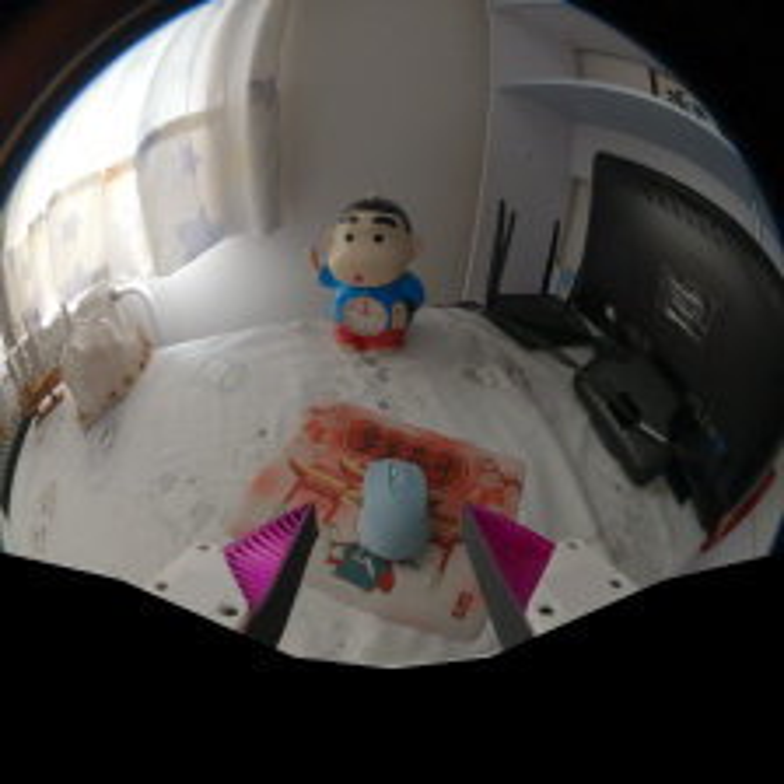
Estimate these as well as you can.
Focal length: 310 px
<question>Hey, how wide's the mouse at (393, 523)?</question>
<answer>My estimate is 5.2 centimeters.</answer>
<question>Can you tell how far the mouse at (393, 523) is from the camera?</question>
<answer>About 23.1 centimeters from the camera.</answer>
